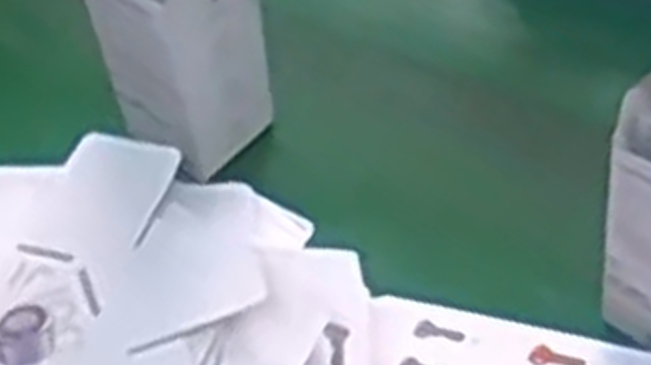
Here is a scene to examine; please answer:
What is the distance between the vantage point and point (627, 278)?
831 millimetres

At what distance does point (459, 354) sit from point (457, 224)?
0.13m

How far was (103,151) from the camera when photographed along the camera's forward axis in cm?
89.9

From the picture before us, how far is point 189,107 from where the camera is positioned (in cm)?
90.4

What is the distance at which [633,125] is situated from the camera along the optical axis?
0.75 m

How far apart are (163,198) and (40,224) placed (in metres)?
0.07

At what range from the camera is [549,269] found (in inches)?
37.25

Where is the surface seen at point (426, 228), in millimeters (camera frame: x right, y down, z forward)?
(65, 30, 964)

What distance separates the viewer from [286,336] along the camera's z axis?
82.0cm

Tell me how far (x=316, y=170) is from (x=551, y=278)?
0.17m

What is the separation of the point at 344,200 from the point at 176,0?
0.630 feet

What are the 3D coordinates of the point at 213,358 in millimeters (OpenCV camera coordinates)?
(-60, 95, 805)

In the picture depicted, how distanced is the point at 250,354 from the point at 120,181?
147mm

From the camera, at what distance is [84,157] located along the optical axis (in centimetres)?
90.0

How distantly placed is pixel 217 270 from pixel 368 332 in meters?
0.09

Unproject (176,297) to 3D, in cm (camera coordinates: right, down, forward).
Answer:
(-8.3, 6.4, 83.0)

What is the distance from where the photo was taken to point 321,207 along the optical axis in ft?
3.17

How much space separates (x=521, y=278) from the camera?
0.94 m
